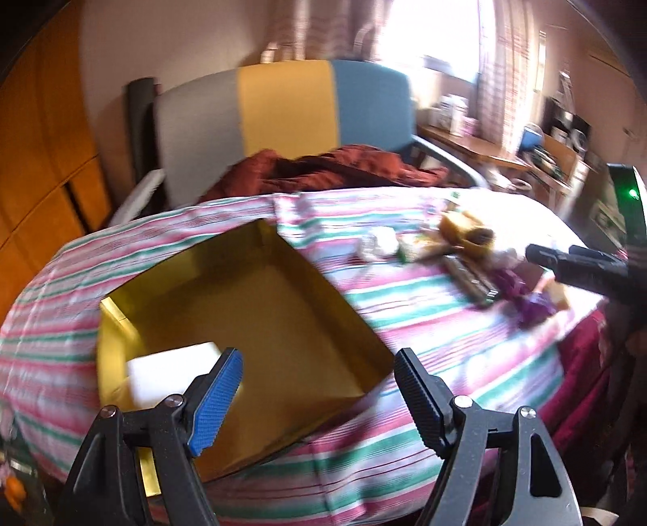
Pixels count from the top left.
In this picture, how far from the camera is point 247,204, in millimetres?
489 millimetres
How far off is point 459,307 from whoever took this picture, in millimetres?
297 millimetres
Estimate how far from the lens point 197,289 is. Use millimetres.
328 millimetres
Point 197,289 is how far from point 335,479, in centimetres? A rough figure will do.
29 centimetres
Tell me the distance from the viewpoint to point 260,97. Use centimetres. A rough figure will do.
76 centimetres
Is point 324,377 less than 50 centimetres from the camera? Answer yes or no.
Yes
